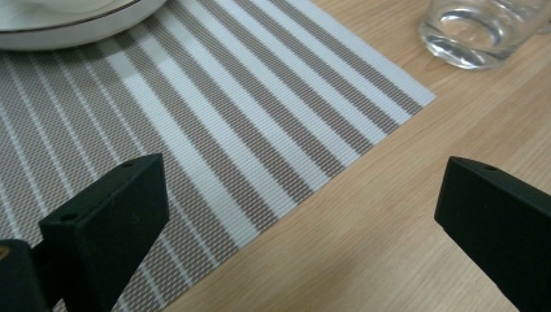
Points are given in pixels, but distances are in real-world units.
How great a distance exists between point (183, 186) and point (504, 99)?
0.204 meters

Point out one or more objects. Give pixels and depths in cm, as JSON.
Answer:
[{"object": "striped placemat", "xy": [215, 117], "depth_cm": 16.4}]

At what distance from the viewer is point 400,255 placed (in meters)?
0.130

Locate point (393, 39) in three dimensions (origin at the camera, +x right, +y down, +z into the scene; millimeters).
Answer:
(85, -85, 204)

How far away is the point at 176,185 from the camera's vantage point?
142mm

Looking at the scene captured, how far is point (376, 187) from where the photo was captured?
147 mm

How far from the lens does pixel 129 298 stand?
11.7 centimetres

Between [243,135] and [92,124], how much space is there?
0.086 metres

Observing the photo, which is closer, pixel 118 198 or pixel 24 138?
pixel 118 198

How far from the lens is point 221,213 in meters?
0.136

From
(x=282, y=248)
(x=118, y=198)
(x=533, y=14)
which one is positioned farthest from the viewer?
(x=533, y=14)

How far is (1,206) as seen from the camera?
134mm

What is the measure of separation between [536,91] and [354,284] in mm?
179

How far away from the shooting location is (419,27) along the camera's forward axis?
0.208 m

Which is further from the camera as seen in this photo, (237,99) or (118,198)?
(237,99)

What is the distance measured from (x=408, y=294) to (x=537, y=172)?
0.345 feet

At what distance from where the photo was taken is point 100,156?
0.149 metres

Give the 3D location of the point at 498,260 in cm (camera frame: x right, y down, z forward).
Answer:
(5.5, 2.6, 6.9)
